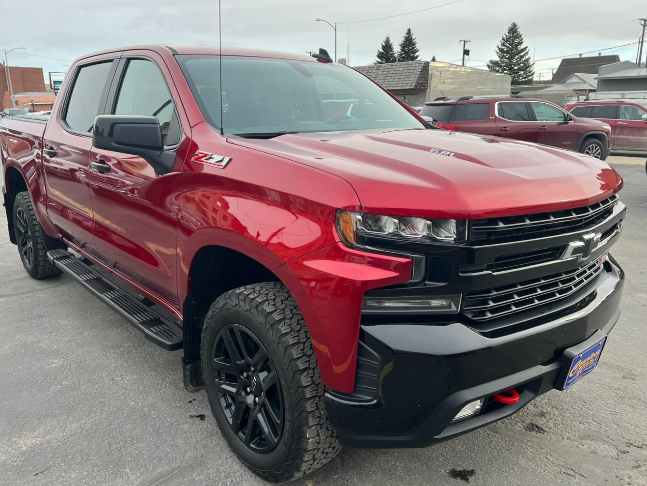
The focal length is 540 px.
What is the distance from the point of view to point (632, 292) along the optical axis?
15.2ft

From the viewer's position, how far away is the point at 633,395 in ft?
9.85

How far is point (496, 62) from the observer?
3047 inches

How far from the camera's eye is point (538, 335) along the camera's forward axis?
6.50ft

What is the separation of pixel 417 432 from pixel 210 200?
1240 millimetres

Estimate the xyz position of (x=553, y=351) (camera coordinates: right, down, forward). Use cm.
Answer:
(87, 41, 207)

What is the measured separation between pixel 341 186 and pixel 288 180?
0.25m

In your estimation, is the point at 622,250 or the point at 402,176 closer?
the point at 402,176

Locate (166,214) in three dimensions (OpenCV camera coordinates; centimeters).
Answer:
(-76, -14, 264)

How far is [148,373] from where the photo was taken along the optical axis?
3310 millimetres

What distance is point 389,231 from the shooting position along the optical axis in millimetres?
1808

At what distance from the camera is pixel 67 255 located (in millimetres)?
4444

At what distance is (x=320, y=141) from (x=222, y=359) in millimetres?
1071

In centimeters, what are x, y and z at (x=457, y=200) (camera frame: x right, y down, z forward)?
(45, -14, 180)

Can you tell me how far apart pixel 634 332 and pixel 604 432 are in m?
1.42

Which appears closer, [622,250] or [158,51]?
[158,51]

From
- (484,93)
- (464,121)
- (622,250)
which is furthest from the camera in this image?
(484,93)

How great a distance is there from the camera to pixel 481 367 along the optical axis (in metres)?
1.84

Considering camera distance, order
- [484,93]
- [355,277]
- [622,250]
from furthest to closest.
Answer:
[484,93], [622,250], [355,277]

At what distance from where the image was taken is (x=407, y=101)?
3234 centimetres

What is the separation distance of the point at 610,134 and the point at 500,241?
633 inches

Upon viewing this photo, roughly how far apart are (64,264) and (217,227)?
8.17 feet

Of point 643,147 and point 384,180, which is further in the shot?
point 643,147
